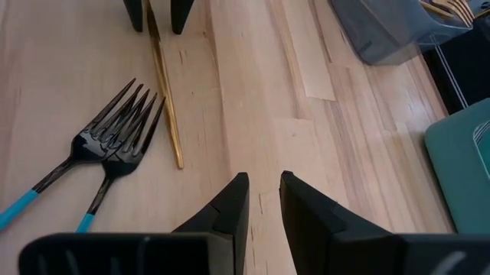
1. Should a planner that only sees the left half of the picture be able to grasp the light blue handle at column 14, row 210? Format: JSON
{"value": "yes"}
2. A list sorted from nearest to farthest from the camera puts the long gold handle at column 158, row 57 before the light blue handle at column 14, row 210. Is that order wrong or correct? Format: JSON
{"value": "wrong"}
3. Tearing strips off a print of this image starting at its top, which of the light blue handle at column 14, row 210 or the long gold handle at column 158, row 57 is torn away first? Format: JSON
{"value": "the long gold handle"}
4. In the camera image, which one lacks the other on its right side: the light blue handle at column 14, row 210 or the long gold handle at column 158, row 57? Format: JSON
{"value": "the long gold handle"}
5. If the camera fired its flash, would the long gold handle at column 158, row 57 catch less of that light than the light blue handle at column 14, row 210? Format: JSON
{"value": "yes"}
